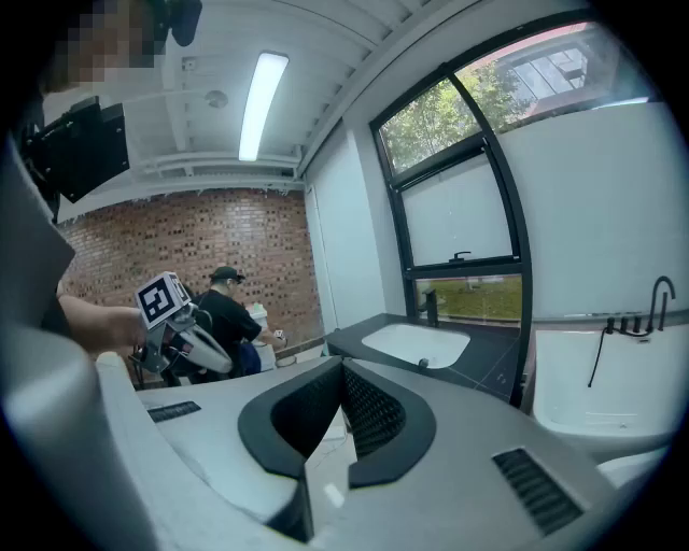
Checking the surface at (266, 163) against the surface at (466, 185), the one with less depth is the surface at (466, 185).
As far as I can tell, the surface at (417, 223) is 154 centimeters from the camera.
Along the camera's viewing axis, the surface at (458, 246) is 125 centimeters out.
In the depth comparison of the surface at (247, 256) and the surface at (446, 180), the closer one is the surface at (446, 180).
As far as I can tell, the surface at (199, 221) is 212 centimeters from the camera.
Between the surface at (446, 180) and the surface at (417, 223), the distance is 50 centimeters.
